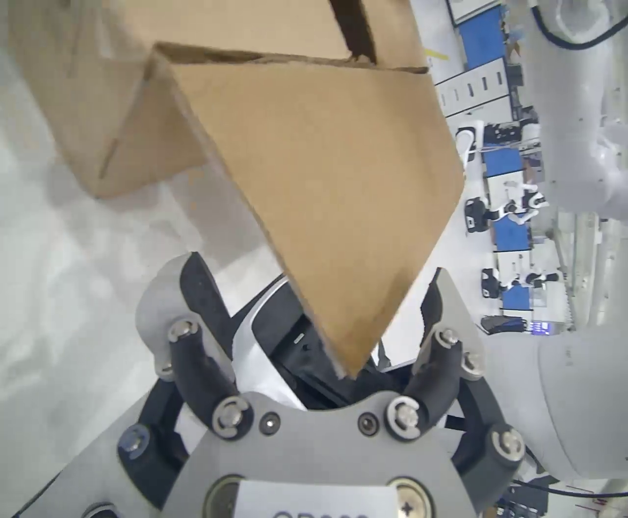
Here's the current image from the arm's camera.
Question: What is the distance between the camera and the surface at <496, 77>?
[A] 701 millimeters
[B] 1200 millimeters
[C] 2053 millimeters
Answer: C

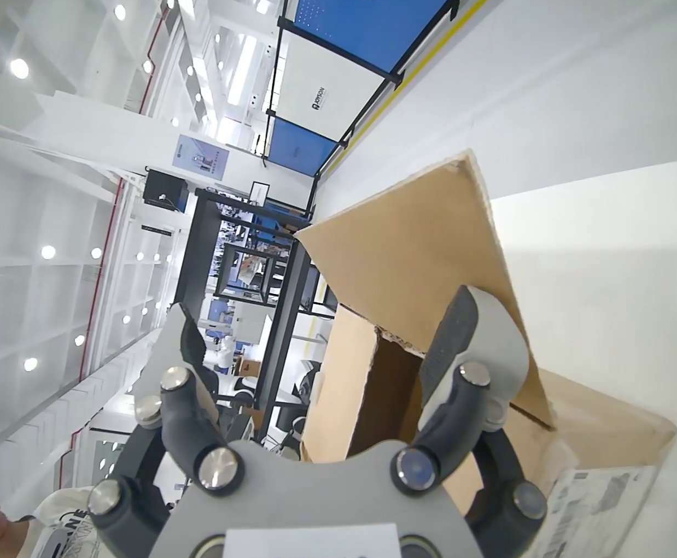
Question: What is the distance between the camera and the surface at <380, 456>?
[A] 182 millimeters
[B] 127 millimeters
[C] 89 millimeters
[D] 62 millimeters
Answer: D

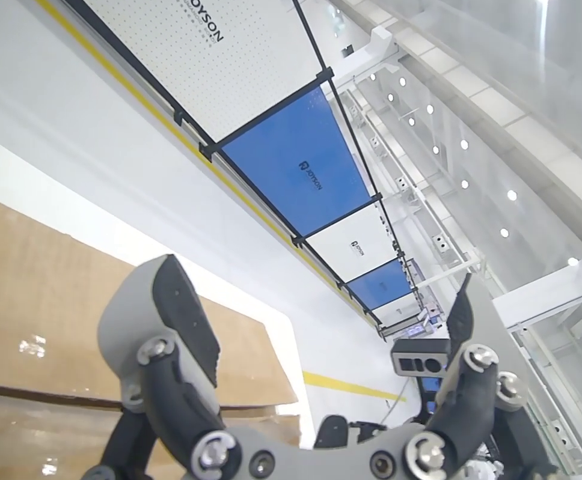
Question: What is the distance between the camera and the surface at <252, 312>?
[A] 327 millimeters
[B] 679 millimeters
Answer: B

